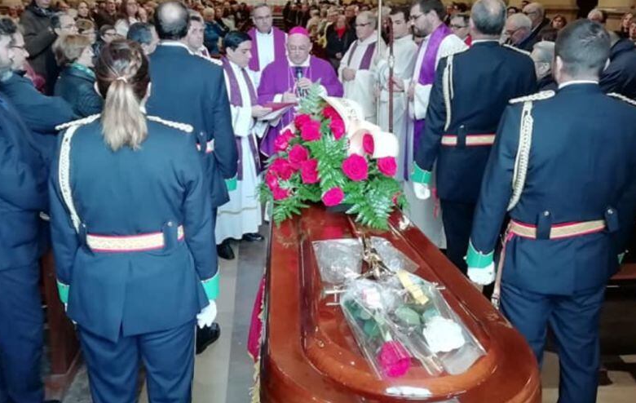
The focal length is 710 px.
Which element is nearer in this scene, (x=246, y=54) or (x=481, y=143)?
(x=481, y=143)

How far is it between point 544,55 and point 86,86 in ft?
10.1

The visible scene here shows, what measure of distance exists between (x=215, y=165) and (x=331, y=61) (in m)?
8.53

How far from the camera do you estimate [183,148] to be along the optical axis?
7.37ft

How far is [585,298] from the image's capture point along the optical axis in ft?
8.67

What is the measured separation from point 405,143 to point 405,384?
4.19 metres

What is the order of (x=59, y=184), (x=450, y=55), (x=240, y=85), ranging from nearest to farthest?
(x=59, y=184), (x=450, y=55), (x=240, y=85)

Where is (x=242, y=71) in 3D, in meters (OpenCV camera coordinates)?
(-0.56, -0.97, 5.26)

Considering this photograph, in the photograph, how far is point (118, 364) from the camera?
7.91 feet

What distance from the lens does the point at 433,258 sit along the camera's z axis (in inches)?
87.3

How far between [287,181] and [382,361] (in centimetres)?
141

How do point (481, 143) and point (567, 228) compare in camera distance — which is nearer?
point (567, 228)

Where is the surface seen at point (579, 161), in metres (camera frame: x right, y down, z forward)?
(0.91, -0.14, 2.49)

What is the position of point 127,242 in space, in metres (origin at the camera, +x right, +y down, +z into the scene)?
(-0.61, 0.13, 2.26)

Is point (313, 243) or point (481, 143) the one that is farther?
point (481, 143)

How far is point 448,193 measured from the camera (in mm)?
3954

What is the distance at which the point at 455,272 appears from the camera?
6.93 ft

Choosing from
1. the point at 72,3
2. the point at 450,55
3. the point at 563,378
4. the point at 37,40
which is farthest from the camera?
the point at 72,3

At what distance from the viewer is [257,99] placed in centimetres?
552

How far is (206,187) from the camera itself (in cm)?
236

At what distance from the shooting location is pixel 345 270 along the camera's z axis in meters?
2.09

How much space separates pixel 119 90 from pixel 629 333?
3339 millimetres

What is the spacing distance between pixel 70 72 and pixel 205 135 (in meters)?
0.83
